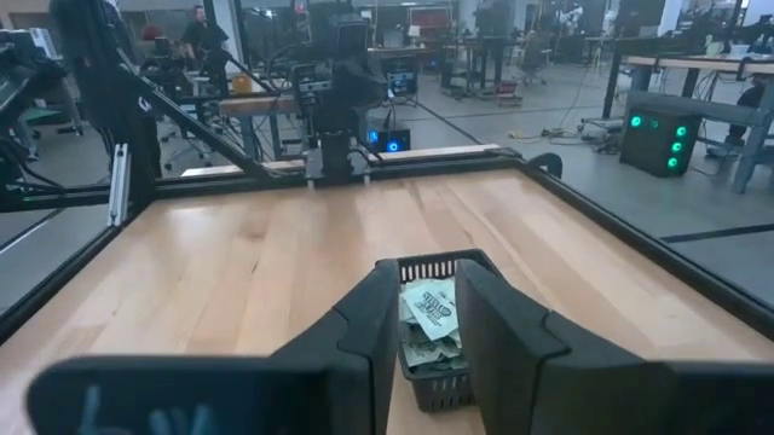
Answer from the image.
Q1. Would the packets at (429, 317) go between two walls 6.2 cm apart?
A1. yes

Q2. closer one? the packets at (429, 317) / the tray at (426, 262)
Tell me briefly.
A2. I'd say the packets.

